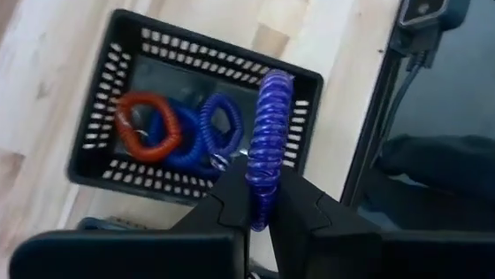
On which side should I place a label so it stays clear of the orange coil seen at (148, 154), left or right?
[A] left [B] right
[B]
Rotate this picture by 180°. Which side is the purple coil seen at (265, 154) on relative to the orange coil seen at (148, 154), left or right?
[A] right [B] left
[B]
In a depth map from this camera where larger values mean farther, would the purple coil seen at (265, 154) have a larger value than the orange coil seen at (148, 154)?
[A] yes [B] no
[B]
